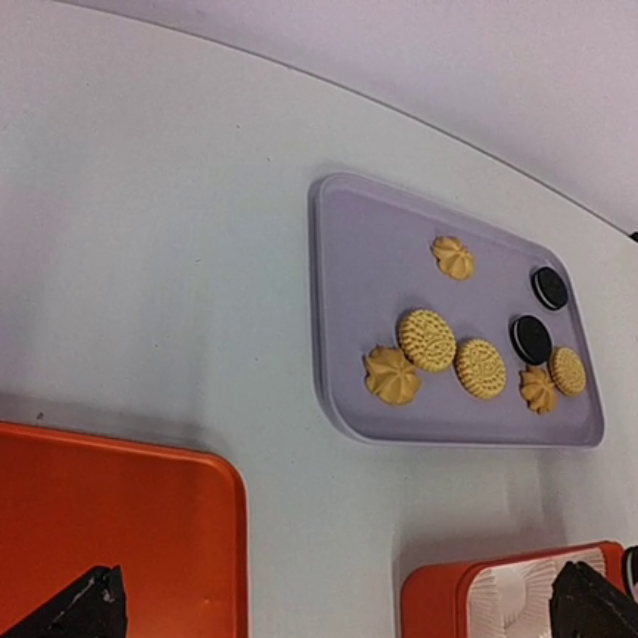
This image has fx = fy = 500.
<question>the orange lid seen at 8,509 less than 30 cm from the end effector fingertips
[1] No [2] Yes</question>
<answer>2</answer>
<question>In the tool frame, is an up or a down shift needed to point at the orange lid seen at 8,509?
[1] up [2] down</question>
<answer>2</answer>
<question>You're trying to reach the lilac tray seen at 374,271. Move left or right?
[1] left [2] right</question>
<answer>2</answer>
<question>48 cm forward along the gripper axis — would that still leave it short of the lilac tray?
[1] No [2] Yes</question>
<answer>1</answer>
